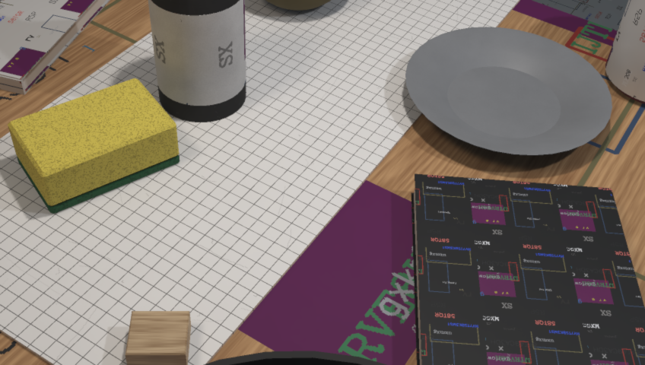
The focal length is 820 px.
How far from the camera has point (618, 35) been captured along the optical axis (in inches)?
23.95

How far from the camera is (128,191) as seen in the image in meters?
0.52

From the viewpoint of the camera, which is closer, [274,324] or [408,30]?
[274,324]

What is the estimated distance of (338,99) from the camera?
59.5 cm

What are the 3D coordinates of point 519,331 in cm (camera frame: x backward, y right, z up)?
(-43.9, 10.5, -8.0)

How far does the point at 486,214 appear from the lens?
1.639 feet

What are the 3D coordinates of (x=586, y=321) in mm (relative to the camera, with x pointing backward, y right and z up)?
(-446, 143, -75)

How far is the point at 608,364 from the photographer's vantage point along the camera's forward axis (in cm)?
42.7

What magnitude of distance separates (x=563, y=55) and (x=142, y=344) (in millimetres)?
383

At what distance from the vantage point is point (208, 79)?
0.55 meters

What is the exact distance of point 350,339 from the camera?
451 millimetres

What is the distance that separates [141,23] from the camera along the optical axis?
65.5cm

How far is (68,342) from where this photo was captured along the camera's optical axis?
1.438 feet

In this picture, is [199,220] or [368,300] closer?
[368,300]

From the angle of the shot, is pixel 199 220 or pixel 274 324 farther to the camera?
pixel 199 220

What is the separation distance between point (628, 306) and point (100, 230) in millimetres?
308

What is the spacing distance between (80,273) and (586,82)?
0.38m

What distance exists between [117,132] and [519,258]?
0.25 metres

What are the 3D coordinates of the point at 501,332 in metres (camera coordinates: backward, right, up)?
(-0.438, 0.095, -0.080)

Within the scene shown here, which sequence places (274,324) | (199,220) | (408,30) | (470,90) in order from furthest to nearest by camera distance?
(408,30), (470,90), (199,220), (274,324)

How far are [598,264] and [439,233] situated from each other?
0.09 m

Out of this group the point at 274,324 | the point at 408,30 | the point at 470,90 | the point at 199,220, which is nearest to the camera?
the point at 274,324

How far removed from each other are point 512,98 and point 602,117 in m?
0.07
